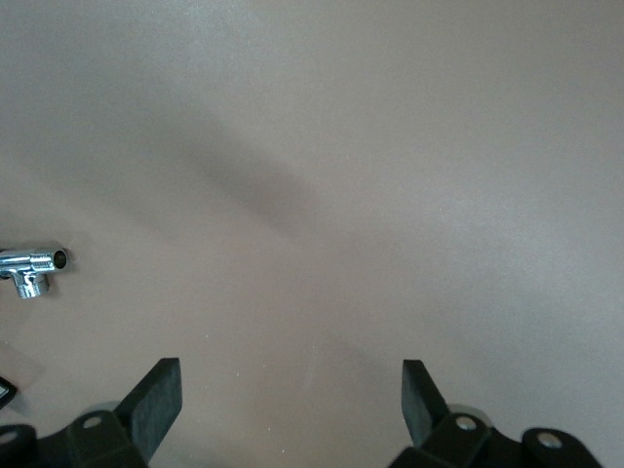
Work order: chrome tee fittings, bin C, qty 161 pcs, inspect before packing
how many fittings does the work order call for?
161 pcs
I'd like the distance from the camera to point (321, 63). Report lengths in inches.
Approximately 10.0 in.
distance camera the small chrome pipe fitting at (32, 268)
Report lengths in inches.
Approximately 11.0 in.
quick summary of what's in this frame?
Two black gripper fingers over a mostly bare grey-beige surface, with a chrome tubular fitting and part of a dark object at the left edge.
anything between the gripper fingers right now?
no, nothing held
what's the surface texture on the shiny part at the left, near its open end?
fine ribbed, thread-like rings
